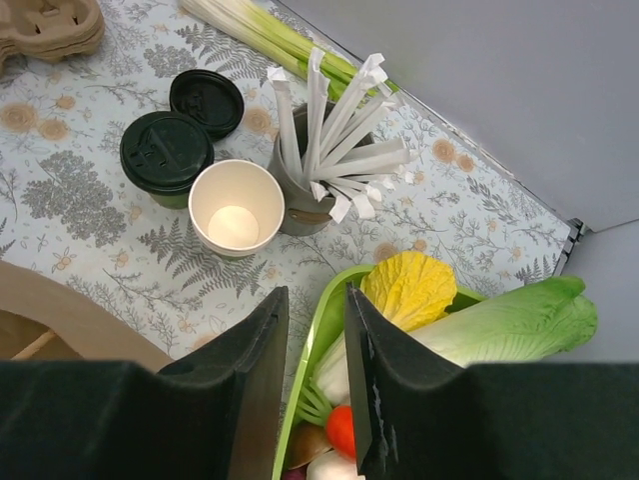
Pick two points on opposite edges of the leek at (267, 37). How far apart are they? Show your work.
True size ~ 4.9 cm
Edge pixels: (259, 51), (278, 20)
Apparent size = sqrt((278 - 259)**2 + (51 - 20)**2) = 36 px
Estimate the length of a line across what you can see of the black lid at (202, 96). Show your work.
True size ~ 9.5 cm
Edge pixels: (177, 77), (238, 123)
Apparent size = sqrt((238 - 177)**2 + (123 - 77)**2) = 76 px
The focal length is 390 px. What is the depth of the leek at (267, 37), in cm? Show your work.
Distance from the camera = focal length * true size / apparent size = 390 * 4.9 / 36 = 53.1 cm
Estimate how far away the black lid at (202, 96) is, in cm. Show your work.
Distance from the camera = focal length * true size / apparent size = 390 * 9.5 / 76 = 48.8 cm
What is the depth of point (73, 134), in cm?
48.2
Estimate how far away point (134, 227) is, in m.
0.476
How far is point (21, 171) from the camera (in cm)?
45.8
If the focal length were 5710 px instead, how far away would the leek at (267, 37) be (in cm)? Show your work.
Distance from the camera = focal length * true size / apparent size = 5710 * 4.9 / 36 = 777.2 cm
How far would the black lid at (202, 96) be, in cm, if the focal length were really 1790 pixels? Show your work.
Distance from the camera = focal length * true size / apparent size = 1790 * 9.5 / 76 = 223.8 cm
